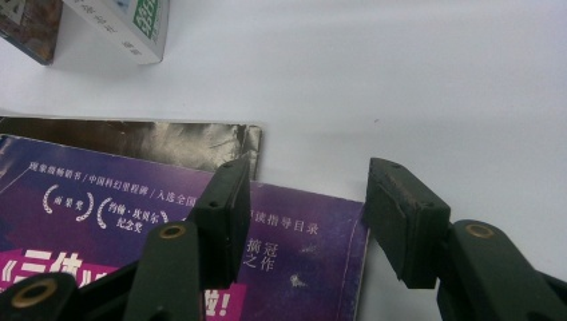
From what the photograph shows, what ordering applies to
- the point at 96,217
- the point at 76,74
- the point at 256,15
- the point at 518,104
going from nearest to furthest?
the point at 518,104 → the point at 96,217 → the point at 256,15 → the point at 76,74

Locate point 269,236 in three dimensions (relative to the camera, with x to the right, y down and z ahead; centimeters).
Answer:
(-0.5, 2.9, 11.2)

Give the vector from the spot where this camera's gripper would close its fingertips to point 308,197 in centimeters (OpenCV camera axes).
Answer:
(0.1, 0.8, 0.1)

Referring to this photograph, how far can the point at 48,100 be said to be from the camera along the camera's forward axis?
18.1 cm

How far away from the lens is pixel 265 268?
0.110 meters

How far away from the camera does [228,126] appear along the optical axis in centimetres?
13.8

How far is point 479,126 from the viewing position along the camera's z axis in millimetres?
114

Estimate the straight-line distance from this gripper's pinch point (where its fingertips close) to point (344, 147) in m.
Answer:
0.026

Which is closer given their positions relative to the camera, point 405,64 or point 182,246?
point 182,246

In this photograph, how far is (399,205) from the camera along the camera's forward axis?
73 mm

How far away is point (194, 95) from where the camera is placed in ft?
0.504

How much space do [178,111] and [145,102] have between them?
0.077 feet

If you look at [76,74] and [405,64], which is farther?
[76,74]

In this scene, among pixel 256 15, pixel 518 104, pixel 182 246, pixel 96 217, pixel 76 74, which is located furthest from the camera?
pixel 76 74

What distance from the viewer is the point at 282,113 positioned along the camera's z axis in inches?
5.43

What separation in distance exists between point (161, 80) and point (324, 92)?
3.63 inches

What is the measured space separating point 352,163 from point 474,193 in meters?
0.047

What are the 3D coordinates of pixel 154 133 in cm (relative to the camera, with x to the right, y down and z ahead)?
(-6.6, -1.4, 14.8)

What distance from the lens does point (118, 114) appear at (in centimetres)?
16.4

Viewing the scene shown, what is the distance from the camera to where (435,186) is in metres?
0.113

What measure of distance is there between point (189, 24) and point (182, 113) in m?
0.054

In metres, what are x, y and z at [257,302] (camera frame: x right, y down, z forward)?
(-0.010, 0.053, 0.108)

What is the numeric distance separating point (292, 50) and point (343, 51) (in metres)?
0.025

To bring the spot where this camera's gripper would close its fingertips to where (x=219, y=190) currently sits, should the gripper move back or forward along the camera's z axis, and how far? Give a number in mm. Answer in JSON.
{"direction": "back", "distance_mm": 35}

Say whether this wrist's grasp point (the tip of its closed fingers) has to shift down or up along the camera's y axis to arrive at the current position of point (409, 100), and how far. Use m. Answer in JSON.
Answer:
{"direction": "up", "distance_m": 0.032}

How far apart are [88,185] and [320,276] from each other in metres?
0.116

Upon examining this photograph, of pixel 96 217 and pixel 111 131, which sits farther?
pixel 111 131
